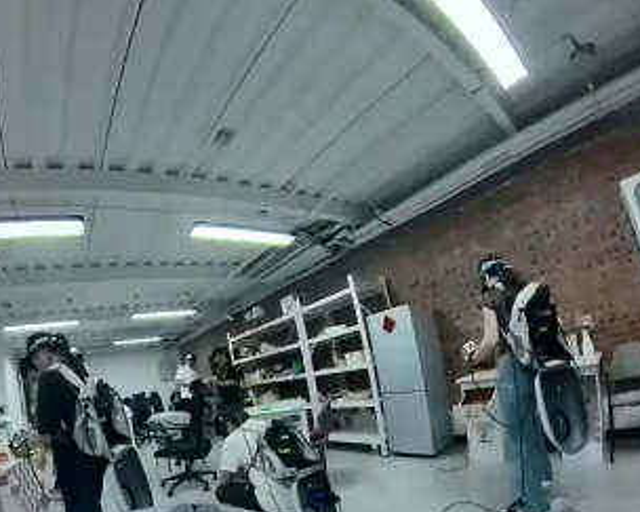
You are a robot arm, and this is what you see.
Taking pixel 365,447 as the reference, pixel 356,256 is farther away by 3.3 feet.
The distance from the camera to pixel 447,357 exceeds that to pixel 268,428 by 5.8 feet.
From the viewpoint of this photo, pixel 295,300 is 14.8 feet away.
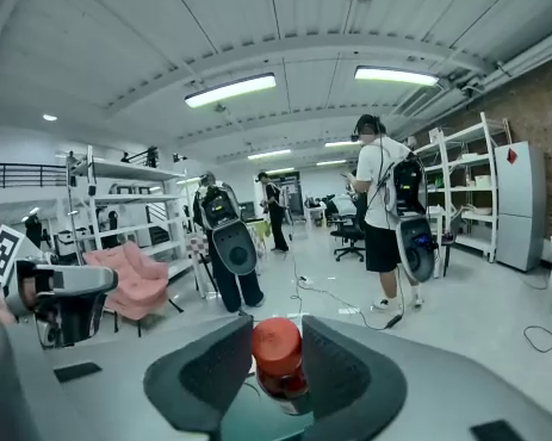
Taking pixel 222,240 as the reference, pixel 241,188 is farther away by 13.5 feet.
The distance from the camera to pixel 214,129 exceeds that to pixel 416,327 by 8.8 feet.
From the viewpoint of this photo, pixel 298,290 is 6.9 feet away.
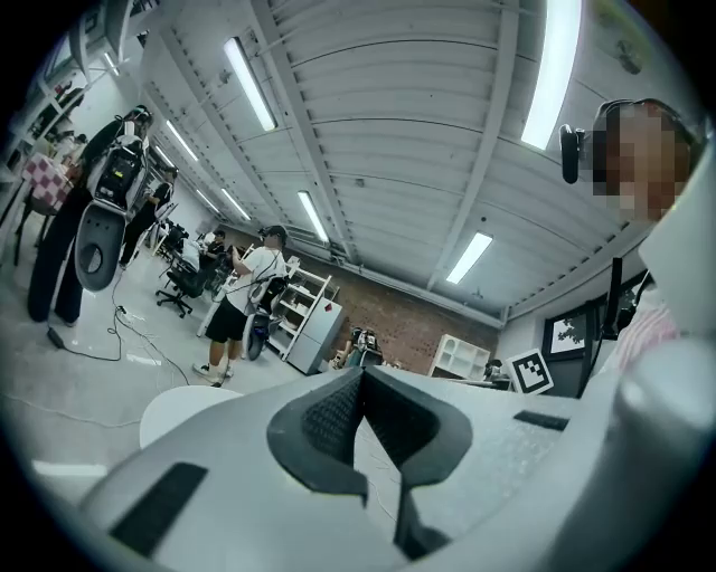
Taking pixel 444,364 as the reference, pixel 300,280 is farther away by 4.8 feet.
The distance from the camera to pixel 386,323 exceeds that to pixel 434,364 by 2.4 feet.
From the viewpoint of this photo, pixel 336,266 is 15.0 feet away.
